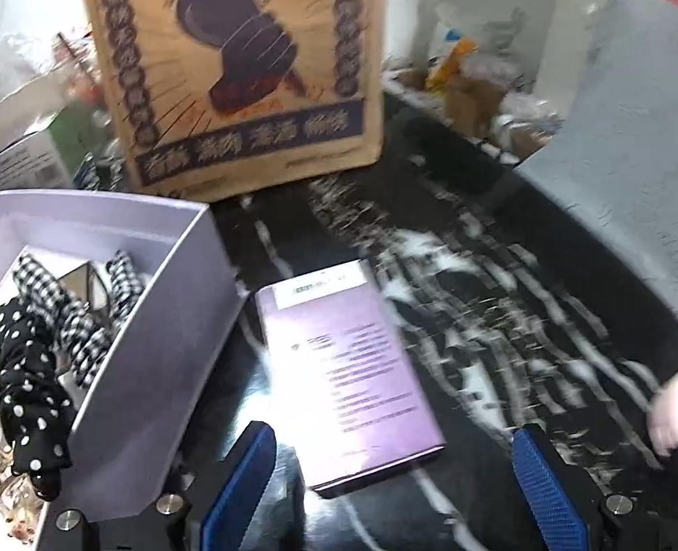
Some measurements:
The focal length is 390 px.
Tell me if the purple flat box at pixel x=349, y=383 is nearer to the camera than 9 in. yes
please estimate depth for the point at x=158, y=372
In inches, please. 5.0 in
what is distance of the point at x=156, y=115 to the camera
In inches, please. 7.1 in
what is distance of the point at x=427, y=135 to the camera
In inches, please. 11.0 in
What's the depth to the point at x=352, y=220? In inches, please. 8.6 in
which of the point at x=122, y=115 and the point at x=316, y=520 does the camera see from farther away the point at x=122, y=115
